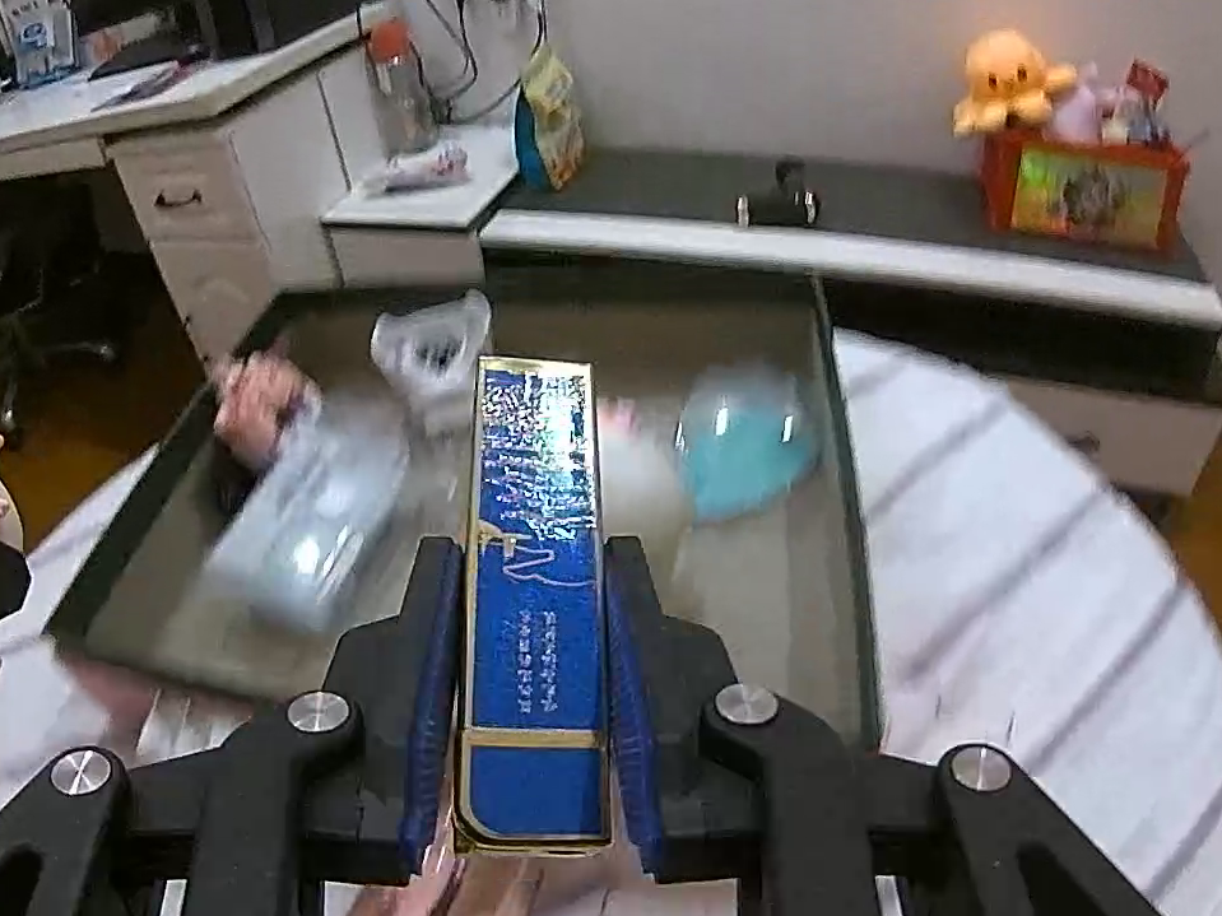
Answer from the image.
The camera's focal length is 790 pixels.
Prompt: If the ratio of the length of the long blue box at 535,766 to the length of the drawer at 181,180 were reported as greater than 1, would that be an error?
[A] yes [B] no
Response: A

Prompt: In a smallest-to-largest lineup, would putting the drawer at 181,180 before the long blue box at 535,766 be a mistake?
[A] yes [B] no
Response: A

